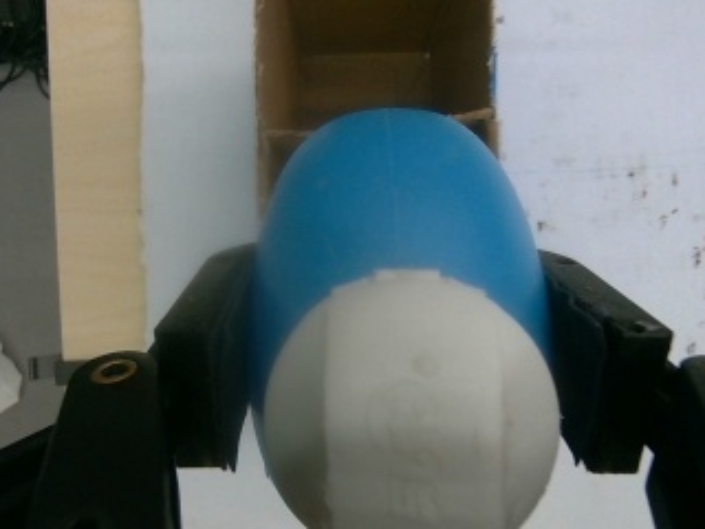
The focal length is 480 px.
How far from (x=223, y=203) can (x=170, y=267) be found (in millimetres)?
66

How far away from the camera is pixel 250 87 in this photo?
1.201 feet

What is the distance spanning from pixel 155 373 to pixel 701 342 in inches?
16.18

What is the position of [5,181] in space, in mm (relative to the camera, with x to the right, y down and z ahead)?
(-781, -186, 1048)

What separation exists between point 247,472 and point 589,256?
1.010ft

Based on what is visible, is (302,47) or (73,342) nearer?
(302,47)

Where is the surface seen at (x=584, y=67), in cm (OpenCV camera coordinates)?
(17.2, -14.6, 35.6)

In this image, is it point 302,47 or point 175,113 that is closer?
point 302,47

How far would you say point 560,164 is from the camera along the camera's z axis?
1.175ft

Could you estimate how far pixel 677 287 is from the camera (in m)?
0.359

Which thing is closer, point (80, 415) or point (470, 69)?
point (80, 415)

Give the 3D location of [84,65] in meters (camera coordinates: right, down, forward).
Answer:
(-0.219, -0.163, 0.383)

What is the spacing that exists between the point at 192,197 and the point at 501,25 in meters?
0.267

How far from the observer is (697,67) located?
13.95 inches

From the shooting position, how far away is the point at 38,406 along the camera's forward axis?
3.479ft

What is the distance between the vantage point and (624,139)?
35.7cm

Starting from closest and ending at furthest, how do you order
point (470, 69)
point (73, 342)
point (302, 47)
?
point (470, 69)
point (302, 47)
point (73, 342)

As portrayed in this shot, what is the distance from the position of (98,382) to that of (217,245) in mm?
310

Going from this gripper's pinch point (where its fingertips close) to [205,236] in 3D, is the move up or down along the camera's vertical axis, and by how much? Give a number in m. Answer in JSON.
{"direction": "up", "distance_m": 0.029}

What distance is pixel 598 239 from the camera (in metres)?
0.359

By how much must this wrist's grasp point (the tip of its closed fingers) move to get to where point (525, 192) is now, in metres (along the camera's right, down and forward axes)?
(0.122, -0.061, 0.246)

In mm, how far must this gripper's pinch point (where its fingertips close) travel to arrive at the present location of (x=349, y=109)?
274

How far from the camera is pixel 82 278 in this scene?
390 mm

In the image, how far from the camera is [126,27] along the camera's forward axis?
378mm

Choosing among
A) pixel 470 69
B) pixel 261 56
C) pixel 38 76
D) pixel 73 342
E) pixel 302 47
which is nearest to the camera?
pixel 261 56

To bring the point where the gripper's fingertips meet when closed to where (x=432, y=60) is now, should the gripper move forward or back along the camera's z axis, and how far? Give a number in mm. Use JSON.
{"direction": "forward", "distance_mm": 227}
